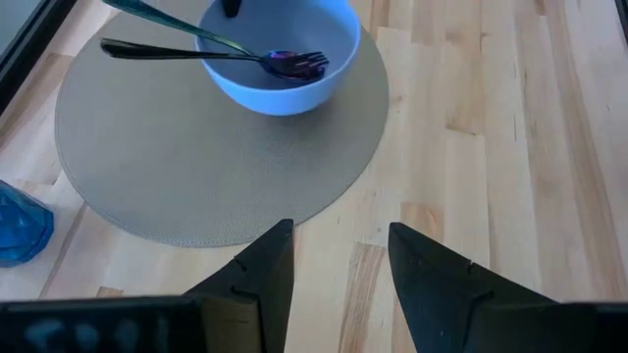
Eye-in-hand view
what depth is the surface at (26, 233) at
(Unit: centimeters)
about 28 centimeters
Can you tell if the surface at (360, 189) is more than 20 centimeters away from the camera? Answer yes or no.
yes
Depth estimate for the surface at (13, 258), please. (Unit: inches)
about 11 inches
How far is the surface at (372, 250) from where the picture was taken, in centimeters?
about 30 centimeters
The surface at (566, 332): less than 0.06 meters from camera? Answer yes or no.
yes
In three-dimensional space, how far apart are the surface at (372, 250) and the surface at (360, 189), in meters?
about 0.06 meters
